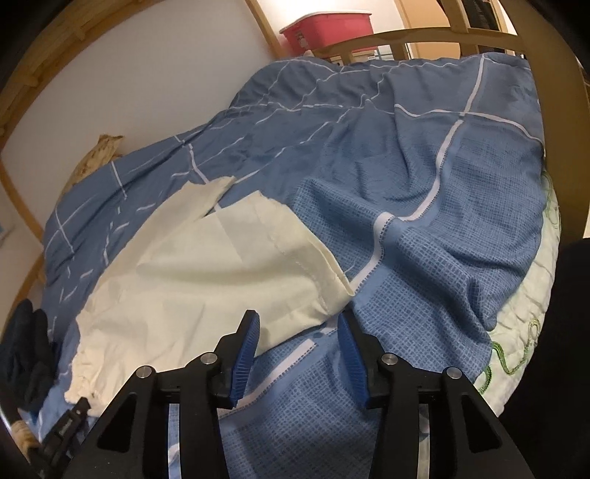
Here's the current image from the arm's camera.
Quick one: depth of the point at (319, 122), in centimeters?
Maybe 38.7 centimeters.
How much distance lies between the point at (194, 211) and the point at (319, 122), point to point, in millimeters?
Straight line: 283 millimeters.
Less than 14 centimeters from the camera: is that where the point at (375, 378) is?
Yep
